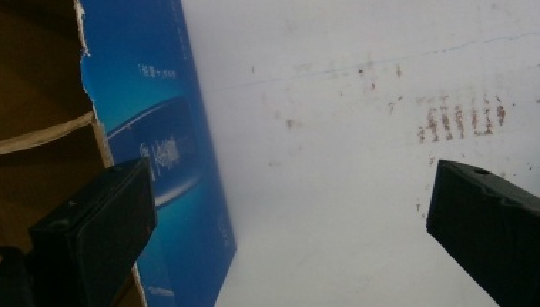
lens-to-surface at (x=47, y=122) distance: 21.9 centimetres
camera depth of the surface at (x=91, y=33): 13.1 centimetres
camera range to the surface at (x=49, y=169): 21.1 centimetres
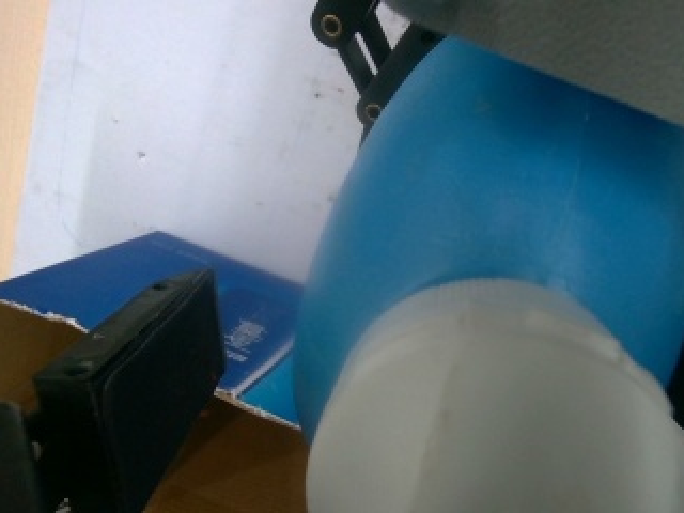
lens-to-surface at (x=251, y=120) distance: 35.6 centimetres
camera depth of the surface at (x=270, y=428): 35.0 centimetres
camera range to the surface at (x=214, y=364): 9.9 centimetres
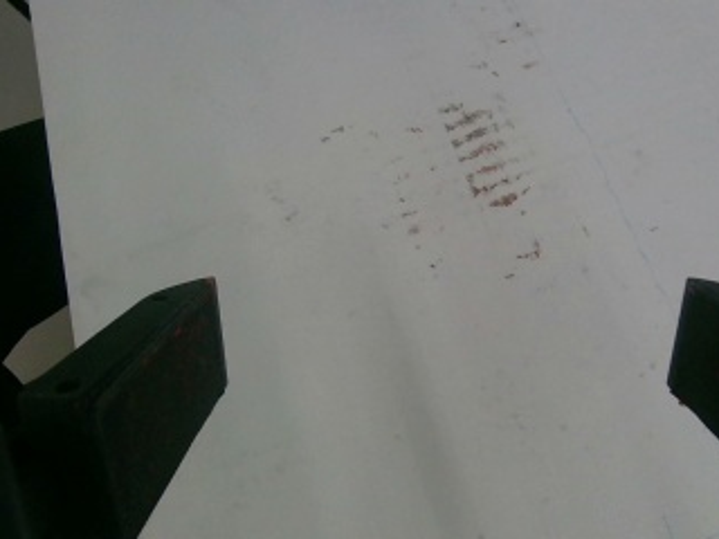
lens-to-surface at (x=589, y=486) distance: 22.3 centimetres
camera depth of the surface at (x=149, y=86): 30.3 centimetres
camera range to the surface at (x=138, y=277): 26.7 centimetres
